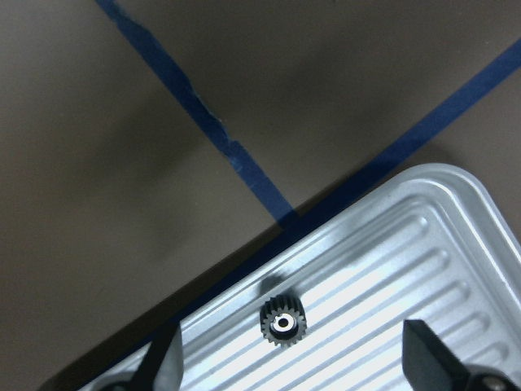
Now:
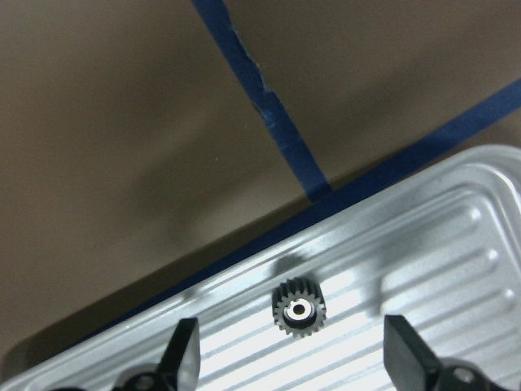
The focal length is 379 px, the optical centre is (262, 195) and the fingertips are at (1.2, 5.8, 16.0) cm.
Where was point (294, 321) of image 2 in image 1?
[280, 332]
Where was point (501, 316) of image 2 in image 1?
[459, 305]
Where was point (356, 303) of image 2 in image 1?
[333, 310]
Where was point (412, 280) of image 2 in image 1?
[377, 284]
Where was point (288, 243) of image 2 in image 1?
[269, 266]
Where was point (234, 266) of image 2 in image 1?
[226, 291]
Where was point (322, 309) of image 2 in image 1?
[303, 320]
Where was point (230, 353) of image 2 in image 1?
[230, 367]
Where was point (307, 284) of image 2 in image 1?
[287, 300]
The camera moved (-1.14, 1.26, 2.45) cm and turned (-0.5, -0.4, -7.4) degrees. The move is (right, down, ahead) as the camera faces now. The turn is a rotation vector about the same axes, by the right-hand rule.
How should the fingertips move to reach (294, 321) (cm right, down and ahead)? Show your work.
In image 1: (280, 332)
Lens distortion: small
Corrected for the turn = (280, 332) rotated by (0.5, 0.4, 7.4) degrees = (265, 330)
Disparity in x = 265 - 294 = -29 px
Pixels from centre = 265 - 262 = 3 px
Depth = (focal length * move right - pixels from centre * move ahead) / disparity = (379 * (-1.14) - 3 * 2.45) / (-29) = (-432.06 - 7.35) / (-29) = -439.41 / (-29) = 15.2 cm
Right of the camera = (x - centre x) * depth / focal length = (294 - 262) * 15.2 / 379 = 1.3 cm
Down from the camera = (y - centre y) * depth / focal length = (321 - 195) * 15.2 / 379 = 5.1 cm
From the fingertips = (right, down, depth) - fingertips = (1.3, 5.1, 15.2) - (1.2, 5.8, 16.0) = (0.1, -0.7, -0.8) cm
Between the fingers? yes
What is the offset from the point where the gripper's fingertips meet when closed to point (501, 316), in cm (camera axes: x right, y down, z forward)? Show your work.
In image 1: (459, 305)
Lens distortion: small
Corrected for the turn = (459, 305) rotated by (0.5, 0.4, 7.4) degrees = (446, 326)
Disparity in x = 446 - 501 = -55 px
Pixels from centre = 446 - 262 = 184 px
Depth = (focal length * move right - pixels from centre * move ahead) / disparity = (379 * (-1.14) - 184 * 2.45) / (-55) = (-432.06 - 450.8) / (-55) = -882.86 / (-55) = 16.1 cm
Right of the camera = (x - centre x) * depth / focal length = (501 - 262) * 16.1 / 379 = 10.2 cm
Down from the camera = (y - centre y) * depth / focal length = (316 - 195) * 16.1 / 379 = 5.1 cm
From the fingertips = (right, down, depth) - fingertips = (10.2, 5.1, 16.1) - (1.2, 5.8, 16.0) = (9.0, -0.7, 0.1) cm
Between the fingers? no
